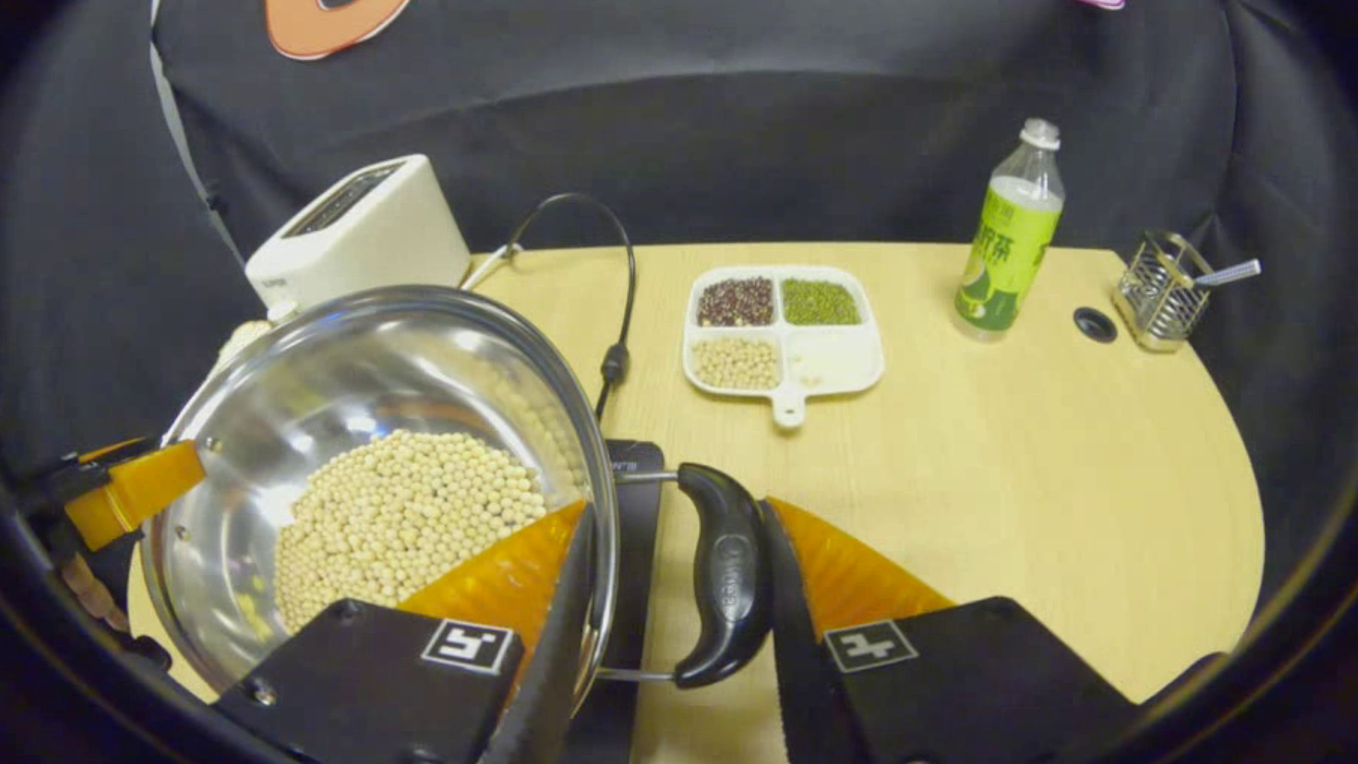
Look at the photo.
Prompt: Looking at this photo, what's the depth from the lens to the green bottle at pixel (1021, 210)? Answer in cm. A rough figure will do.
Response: 27 centimeters.

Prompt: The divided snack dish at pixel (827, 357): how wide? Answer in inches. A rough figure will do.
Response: 6 inches.

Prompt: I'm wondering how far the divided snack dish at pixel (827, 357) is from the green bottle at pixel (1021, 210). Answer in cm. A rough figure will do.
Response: 20 centimeters.

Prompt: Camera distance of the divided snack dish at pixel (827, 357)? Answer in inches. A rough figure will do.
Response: 14 inches.

